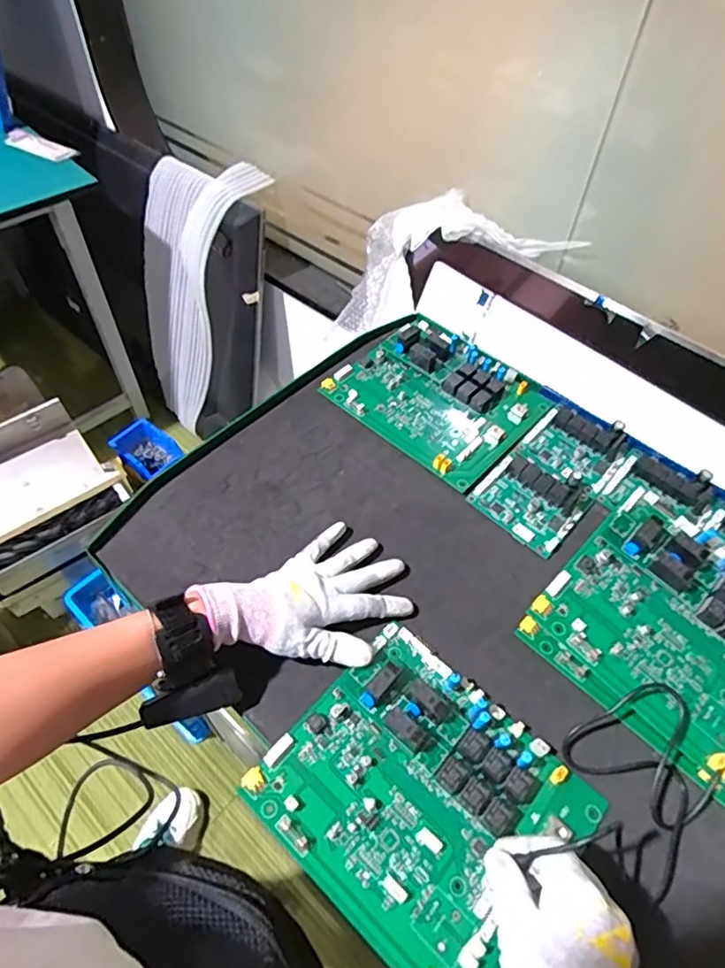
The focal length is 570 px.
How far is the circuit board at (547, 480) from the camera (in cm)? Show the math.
Opposite edges: (601, 421), (510, 535)
Actual span ≈ 14.8 cm
Span in the image = √((601 − 510)² + (535 − 421)²) = 146 px
Depth = focal length × actual span ÷ span in the image = 570 × 14.8 ÷ 146 = 57.8 cm
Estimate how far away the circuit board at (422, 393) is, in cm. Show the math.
Opposite edges: (319, 386), (552, 405)
Actual span ≈ 26.1 cm
Span in the image = √((552 − 319)² + (405 − 386)²) = 234 px
Depth = focal length × actual span ÷ span in the image = 570 × 26.1 ÷ 234 = 63.6 cm
